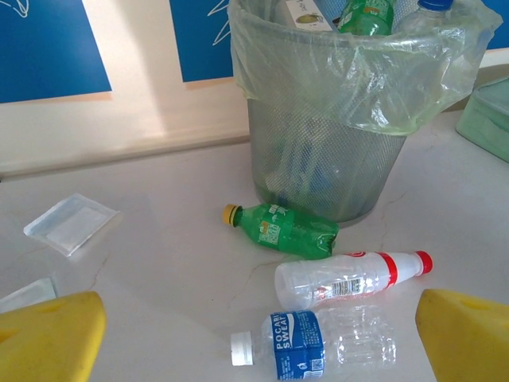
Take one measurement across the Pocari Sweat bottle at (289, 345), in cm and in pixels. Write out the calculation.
Actual span ≈ 16.3 cm
Edge pixels: (231, 350), (392, 337)
Span in pixels = sqrt((392 - 231)^2 + (350 - 337)^2) = 162 px
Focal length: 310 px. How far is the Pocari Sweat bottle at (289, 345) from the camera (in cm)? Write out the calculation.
Distance from the camera = focal length * actual span / span in pixels = 310 * 16.3 / 162 = 31.2 cm
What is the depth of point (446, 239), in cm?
45.6
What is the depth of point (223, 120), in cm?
63.5
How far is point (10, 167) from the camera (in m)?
0.589
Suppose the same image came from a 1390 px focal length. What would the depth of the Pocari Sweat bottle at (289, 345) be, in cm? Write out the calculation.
Distance from the camera = focal length * actual span / span in pixels = 1390 * 16.3 / 162 = 139.9 cm
